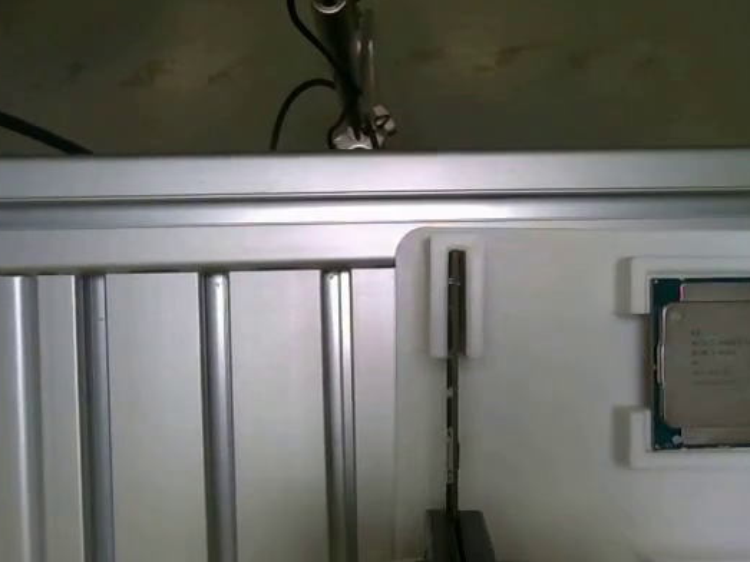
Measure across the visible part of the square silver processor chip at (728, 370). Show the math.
Physical size: about 4.3 cm
Edges: (728, 301), (728, 443)
Size in pixels = 443 - 301 = 142 px
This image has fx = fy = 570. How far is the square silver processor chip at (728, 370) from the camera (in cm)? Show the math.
Depth = focal length * physical size / size in pixels = 570 * 4.3 / 142 = 17.3 cm
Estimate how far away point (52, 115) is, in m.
1.02
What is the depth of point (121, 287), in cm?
18.3
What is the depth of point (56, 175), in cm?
18.1
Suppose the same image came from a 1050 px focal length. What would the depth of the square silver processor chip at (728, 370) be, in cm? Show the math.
Depth = focal length * physical size / size in pixels = 1050 * 4.3 / 142 = 31.8 cm
